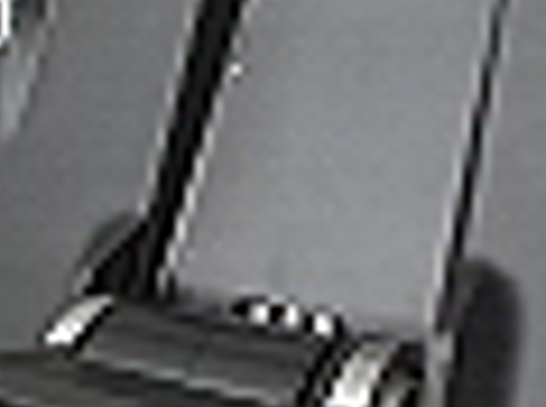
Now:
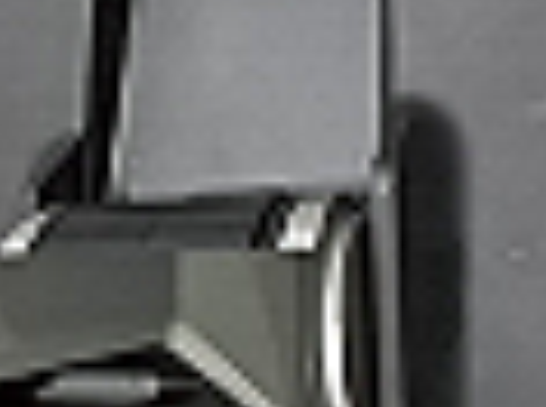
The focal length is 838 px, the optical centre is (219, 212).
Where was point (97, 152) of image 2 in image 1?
[156, 239]
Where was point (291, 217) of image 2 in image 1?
[346, 366]
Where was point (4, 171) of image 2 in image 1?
[62, 239]
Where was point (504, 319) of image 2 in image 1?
out of view
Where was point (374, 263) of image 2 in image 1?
out of view
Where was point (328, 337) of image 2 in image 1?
out of view
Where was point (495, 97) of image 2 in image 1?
out of view
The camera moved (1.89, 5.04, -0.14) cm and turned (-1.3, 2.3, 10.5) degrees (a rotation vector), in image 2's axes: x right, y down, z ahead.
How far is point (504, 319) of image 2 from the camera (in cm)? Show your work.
In image 1: out of view, so can't triangulate
Estimated depth ~ 38.5 cm
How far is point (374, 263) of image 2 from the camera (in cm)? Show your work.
In image 1: out of view, so can't triangulate
Estimated depth ~ 37.8 cm
